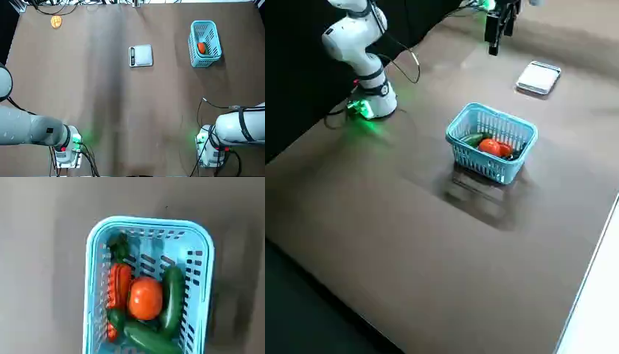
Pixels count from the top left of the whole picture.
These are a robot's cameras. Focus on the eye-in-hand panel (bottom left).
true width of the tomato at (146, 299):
6.4 centimetres
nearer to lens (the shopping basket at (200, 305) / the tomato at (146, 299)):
the shopping basket
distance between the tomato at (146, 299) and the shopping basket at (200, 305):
11.1 centimetres
